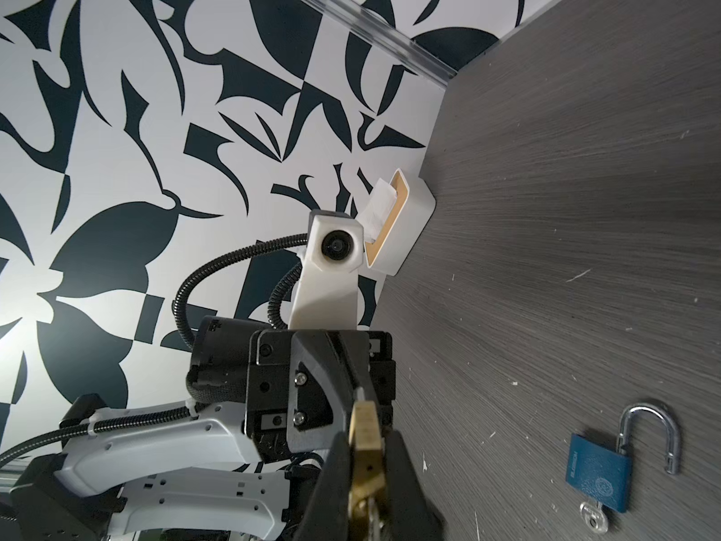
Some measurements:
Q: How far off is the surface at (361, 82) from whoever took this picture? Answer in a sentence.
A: I'd say 0.677 m.
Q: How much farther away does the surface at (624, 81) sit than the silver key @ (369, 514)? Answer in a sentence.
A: The surface at (624, 81) is farther by 0.217 m.
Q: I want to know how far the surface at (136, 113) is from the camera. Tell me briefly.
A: Roughly 0.571 m.
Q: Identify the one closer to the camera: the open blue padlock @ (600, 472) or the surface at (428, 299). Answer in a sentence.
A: The closer one is the open blue padlock @ (600, 472).
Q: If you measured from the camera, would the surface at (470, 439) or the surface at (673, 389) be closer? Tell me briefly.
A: the surface at (673, 389)
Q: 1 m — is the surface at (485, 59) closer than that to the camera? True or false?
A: true
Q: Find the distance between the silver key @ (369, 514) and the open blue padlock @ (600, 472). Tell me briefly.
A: 0.232 m
